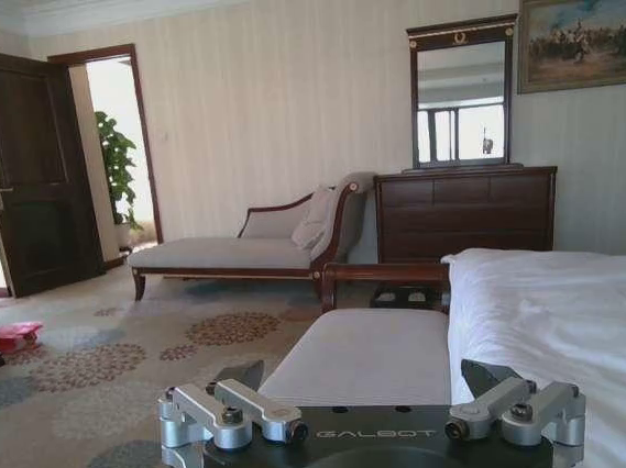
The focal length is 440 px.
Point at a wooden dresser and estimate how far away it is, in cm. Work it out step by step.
Location: (434, 213)
Opposite edges: (377, 218), (554, 207)
Span in the image = sqrt((554 - 377)^2 + (218 - 207)^2) = 177 px
Physical span: about 115.9 cm
Depth = focal length * physical span / span in the image = 440 * 115.9 / 177 = 288.1 cm
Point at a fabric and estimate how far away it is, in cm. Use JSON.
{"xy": [204, 253], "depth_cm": 321.3}
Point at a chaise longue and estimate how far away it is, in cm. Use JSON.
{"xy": [263, 252], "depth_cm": 310.1}
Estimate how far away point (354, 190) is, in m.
2.81
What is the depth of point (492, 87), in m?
3.11
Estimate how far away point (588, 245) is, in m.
3.23
